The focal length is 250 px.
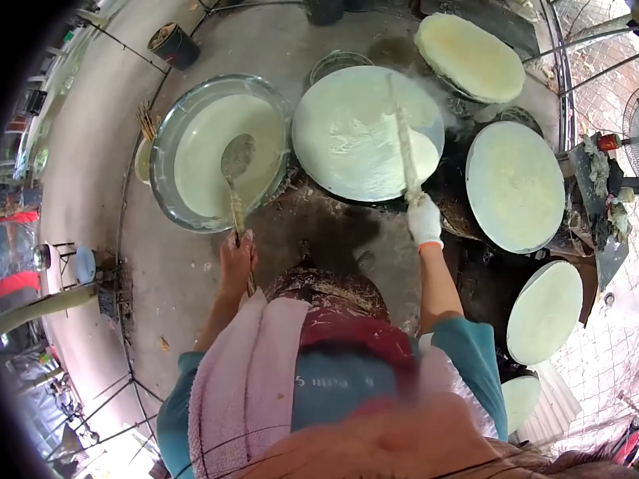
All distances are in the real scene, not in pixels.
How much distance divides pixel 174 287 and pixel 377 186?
1.63 m

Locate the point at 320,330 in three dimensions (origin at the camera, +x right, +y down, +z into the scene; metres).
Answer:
(-0.001, 0.112, 0.289)

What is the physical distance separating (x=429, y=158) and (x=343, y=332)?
18.29 inches

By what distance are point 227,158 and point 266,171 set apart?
0.32 metres

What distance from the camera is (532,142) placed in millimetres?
463

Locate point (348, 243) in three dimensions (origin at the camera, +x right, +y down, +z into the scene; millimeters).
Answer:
(166, 24, 1393)

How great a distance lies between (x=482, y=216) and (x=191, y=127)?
1.03m

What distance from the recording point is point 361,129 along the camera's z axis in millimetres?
560

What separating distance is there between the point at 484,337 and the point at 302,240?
1.12 meters

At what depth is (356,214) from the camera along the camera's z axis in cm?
134.8

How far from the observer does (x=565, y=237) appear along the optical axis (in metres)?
0.59

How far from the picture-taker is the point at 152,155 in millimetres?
710

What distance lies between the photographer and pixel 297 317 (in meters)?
0.33

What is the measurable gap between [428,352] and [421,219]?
0.30 metres

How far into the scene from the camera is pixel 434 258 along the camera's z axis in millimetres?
448

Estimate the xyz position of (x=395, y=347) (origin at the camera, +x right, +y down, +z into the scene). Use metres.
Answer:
(0.097, 0.143, 0.291)

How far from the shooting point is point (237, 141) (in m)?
0.45

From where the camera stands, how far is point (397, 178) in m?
0.56
